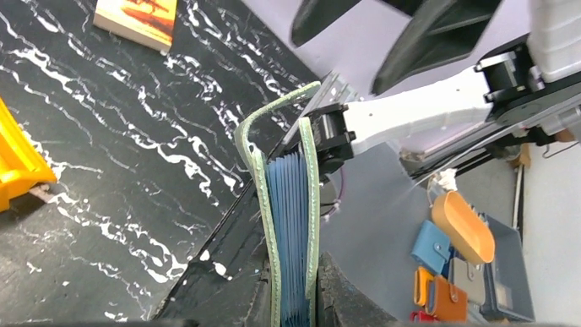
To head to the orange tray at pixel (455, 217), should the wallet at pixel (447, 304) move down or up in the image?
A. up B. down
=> A
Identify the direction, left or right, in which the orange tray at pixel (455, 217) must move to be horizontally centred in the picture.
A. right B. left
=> B
